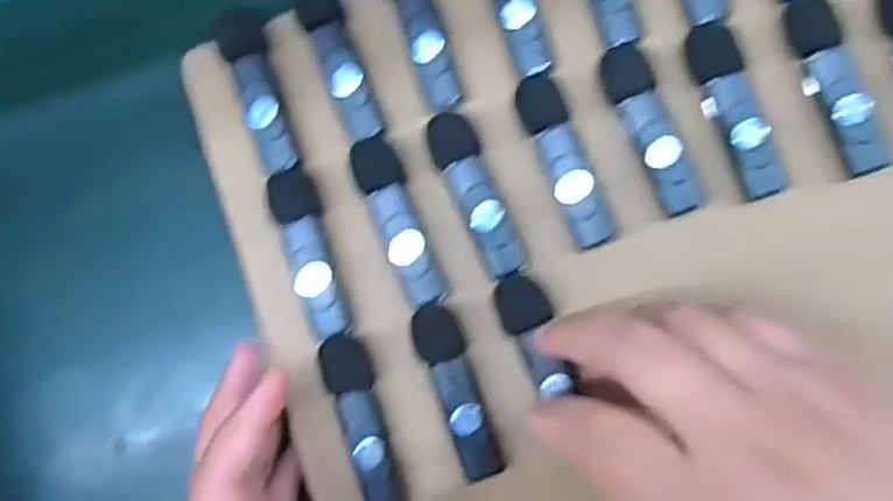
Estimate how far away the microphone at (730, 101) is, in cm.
28.8
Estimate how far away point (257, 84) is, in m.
0.30
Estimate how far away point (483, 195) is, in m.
0.29
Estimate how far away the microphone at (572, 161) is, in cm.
29.3
